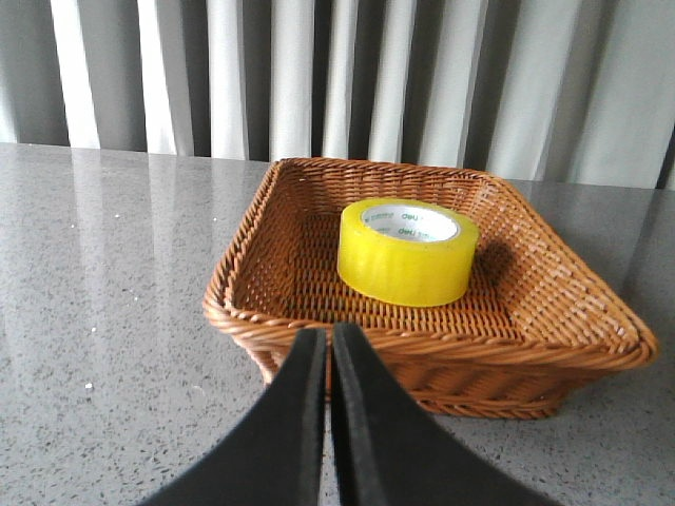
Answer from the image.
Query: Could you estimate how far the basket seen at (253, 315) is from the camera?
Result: 10.6 inches
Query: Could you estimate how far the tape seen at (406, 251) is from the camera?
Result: 15.0 inches
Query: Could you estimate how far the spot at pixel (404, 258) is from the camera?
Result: 15.1 inches
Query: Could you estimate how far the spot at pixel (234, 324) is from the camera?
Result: 10.3 inches
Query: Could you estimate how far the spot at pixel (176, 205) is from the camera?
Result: 23.3 inches
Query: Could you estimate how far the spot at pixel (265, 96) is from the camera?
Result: 31.1 inches
